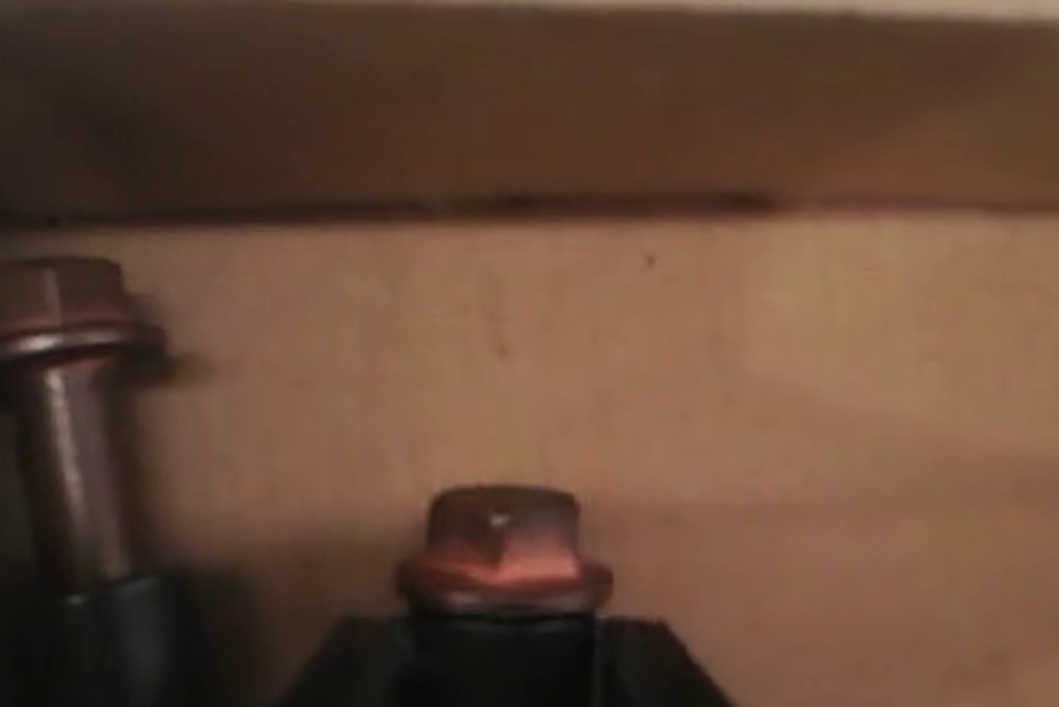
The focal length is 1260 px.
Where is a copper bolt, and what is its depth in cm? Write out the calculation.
Position in the image: (59, 330)
Edge pixels: (31, 262), (135, 536)
Span in the image = sqrt((135 - 31)^2 + (536 - 262)^2) = 293 px
Real span ≈ 2.7 cm
Depth = focal length * real span / span in the image = 1260 * 2.7 / 293 = 11.6 cm
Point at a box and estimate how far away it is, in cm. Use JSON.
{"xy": [886, 289], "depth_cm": 15.8}
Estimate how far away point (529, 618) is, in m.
0.103
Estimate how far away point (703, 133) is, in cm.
12.8
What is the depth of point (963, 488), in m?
0.158
